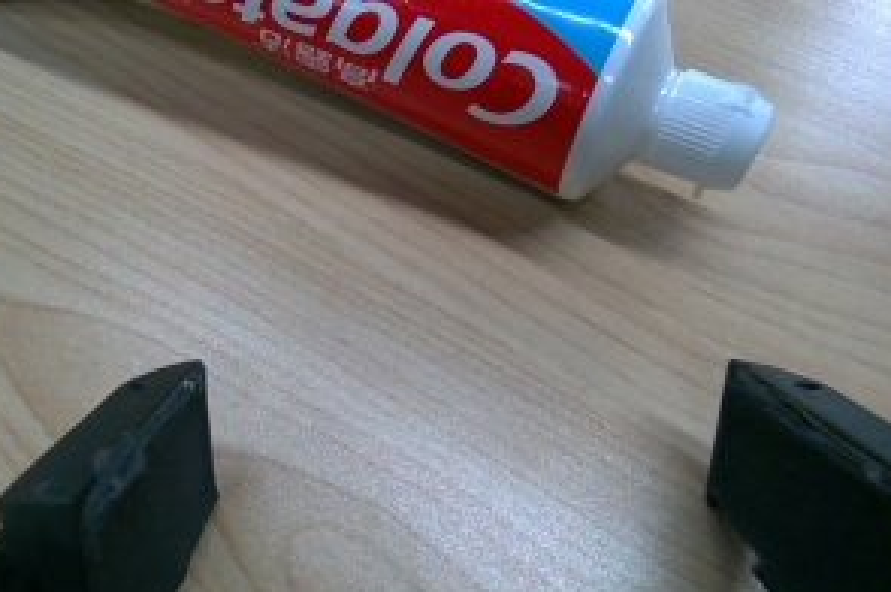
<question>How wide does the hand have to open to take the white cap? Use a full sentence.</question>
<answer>The white cap measures 17 mm across.</answer>
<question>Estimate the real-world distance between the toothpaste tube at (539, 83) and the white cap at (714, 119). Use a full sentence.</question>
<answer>As the crow flies, the toothpaste tube at (539, 83) to the white cap at (714, 119) is 30 mm.</answer>
